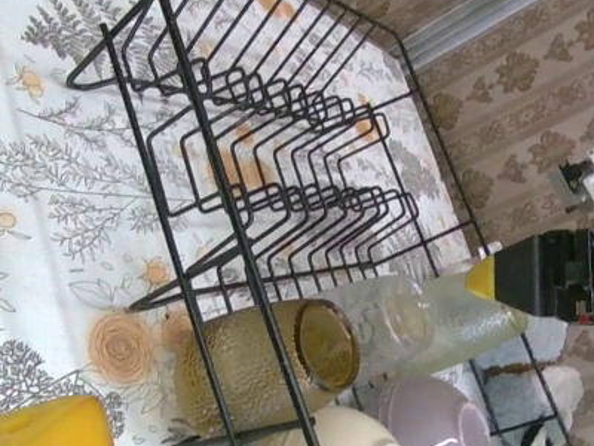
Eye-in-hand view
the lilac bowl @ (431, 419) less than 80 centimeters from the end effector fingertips Yes
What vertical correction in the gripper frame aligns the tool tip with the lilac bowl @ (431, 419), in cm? Down by 24.3 centimeters
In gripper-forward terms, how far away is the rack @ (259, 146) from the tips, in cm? 40.6 centimeters
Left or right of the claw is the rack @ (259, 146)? Left
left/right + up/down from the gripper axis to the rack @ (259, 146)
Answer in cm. Left by 11.3 centimeters; down by 10.1 centimeters
